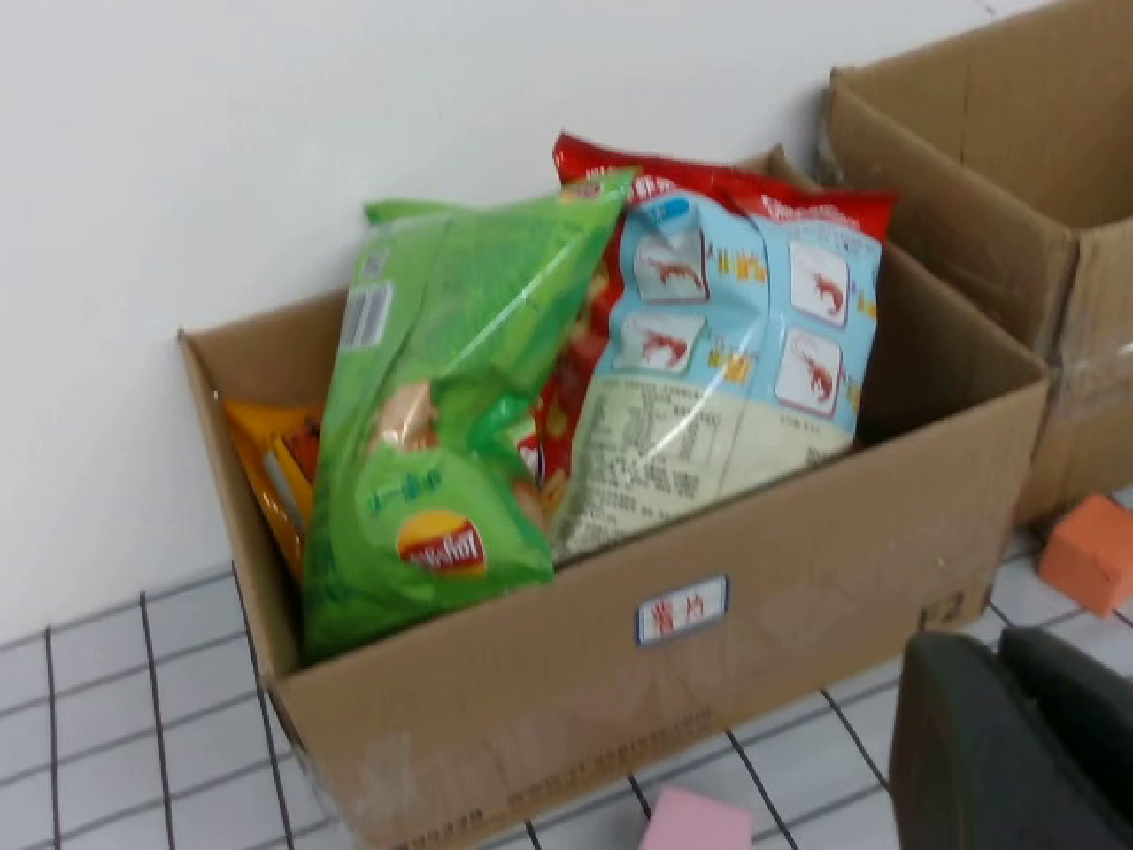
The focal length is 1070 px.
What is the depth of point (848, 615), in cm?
44.9
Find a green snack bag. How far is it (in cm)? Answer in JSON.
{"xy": [466, 296], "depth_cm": 38.6}
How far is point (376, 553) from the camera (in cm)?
36.8
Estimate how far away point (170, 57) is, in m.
0.42
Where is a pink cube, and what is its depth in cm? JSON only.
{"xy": [685, 822], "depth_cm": 41.3}
